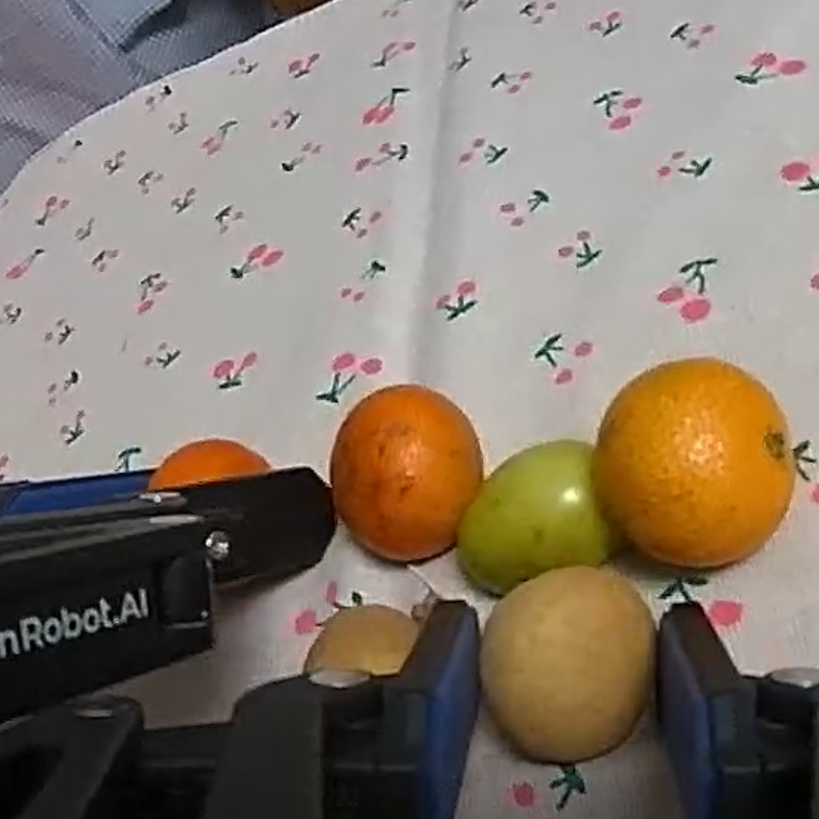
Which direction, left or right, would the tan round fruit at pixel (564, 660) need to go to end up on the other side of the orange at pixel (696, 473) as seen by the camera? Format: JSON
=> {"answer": "right"}
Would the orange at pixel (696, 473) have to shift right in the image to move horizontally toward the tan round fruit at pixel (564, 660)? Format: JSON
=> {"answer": "no"}
